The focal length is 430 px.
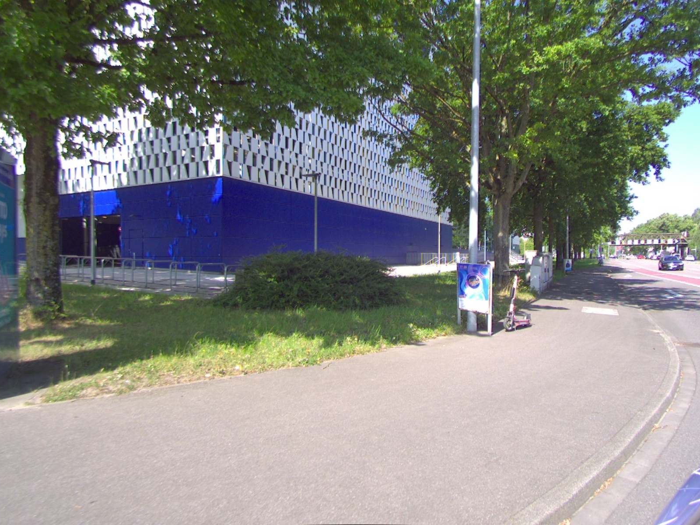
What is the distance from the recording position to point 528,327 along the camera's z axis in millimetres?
8693

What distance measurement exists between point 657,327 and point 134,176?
2637cm

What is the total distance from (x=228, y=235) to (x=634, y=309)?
58.2 ft

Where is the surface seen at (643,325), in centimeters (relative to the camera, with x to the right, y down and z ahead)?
(630, 130, 921)

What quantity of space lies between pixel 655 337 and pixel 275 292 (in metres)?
7.88

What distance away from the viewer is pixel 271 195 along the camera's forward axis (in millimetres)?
25211

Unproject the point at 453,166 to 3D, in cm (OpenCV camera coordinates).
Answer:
(316, -282, 1309)

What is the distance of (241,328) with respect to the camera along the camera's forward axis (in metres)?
7.37

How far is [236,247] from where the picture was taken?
22.8 m

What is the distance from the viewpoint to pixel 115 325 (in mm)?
7539

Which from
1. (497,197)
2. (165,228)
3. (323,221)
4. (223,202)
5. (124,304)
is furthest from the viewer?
(323,221)

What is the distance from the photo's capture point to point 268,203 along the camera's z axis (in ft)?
82.1

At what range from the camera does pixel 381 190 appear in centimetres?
3792

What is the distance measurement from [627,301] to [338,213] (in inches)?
818

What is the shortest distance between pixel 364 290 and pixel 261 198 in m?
15.4

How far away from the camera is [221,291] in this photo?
530 inches

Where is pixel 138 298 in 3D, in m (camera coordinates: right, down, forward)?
(-5.51, 0.90, 11.43)

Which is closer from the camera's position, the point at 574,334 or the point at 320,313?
the point at 574,334

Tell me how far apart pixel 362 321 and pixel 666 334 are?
19.5 feet

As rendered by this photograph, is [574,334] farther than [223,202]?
No

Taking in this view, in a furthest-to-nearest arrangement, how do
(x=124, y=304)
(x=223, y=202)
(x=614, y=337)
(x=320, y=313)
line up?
(x=223, y=202)
(x=124, y=304)
(x=320, y=313)
(x=614, y=337)

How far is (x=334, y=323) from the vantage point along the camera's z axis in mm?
7753

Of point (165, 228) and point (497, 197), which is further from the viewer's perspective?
point (165, 228)
